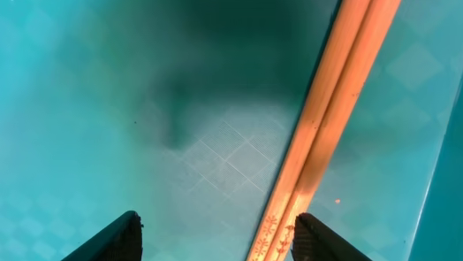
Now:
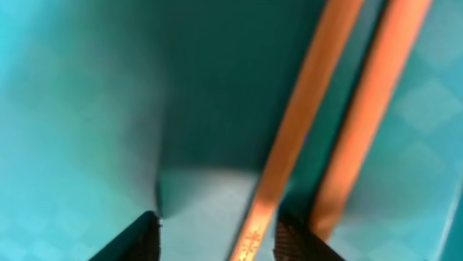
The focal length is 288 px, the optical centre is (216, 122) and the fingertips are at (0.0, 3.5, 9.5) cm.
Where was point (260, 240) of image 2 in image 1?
[276, 224]
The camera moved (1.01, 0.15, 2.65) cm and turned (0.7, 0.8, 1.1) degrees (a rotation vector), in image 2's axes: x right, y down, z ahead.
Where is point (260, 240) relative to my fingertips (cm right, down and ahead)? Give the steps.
In image 1: (276, 224)
Lens distortion: small
Corrected for the turn = (276, 224) rotated by (-0.7, -0.8, -1.1) degrees = (274, 227)
Disparity in x = 274 − 260 = 14 px
Pixels from centre = 274 − 216 = 58 px
Depth = (focal length × move right − pixels from centre × move ahead) ÷ disparity = (288 × 1.01 − 58 × 2.65) ÷ 14 = (290.88 − 153.7) ÷ 14 = 137.18 ÷ 14 = 9.8 cm
Right of the camera = (x − centre x) × depth ÷ focal length = (260 − 216) × 9.8 ÷ 288 = 1.5 cm
Down from the camera = (y − centre y) × depth ÷ focal length = (240 − 122) × 9.8 ÷ 288 = 4.0 cm
From the fingertips = (right, down, depth) − fingertips = (1.5, 4.0, 9.8) − (0.0, 3.5, 9.5) = (1.5, 0.5, 0.3) cm
Would the fingertips close on that exact spot? yes
